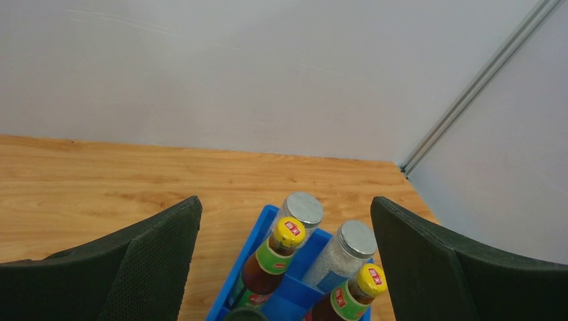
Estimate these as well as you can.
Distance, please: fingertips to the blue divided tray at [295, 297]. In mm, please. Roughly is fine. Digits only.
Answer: 347
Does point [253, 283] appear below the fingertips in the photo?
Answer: yes
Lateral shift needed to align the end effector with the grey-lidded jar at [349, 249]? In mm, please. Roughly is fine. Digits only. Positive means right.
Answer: +79
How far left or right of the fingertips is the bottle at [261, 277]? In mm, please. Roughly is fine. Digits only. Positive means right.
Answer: -32
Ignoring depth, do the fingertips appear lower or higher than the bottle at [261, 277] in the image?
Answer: higher
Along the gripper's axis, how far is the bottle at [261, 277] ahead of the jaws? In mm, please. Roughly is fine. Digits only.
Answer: 32
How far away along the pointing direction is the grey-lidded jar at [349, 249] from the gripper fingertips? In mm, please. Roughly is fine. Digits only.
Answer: 77
